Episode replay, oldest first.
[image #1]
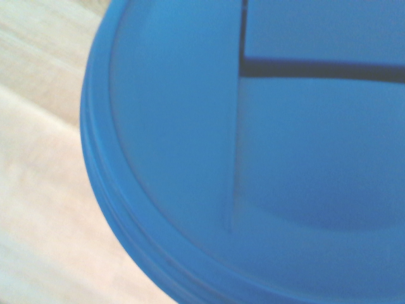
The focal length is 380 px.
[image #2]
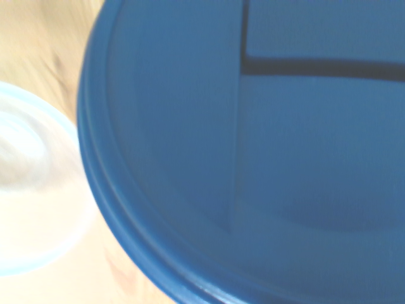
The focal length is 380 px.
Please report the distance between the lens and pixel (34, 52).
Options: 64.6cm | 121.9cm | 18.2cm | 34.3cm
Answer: 34.3cm
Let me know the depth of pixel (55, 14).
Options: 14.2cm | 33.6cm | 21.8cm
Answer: 33.6cm
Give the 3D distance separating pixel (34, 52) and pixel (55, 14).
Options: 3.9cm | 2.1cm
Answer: 3.9cm
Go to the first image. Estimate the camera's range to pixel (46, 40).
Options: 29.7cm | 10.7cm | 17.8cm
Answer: 29.7cm
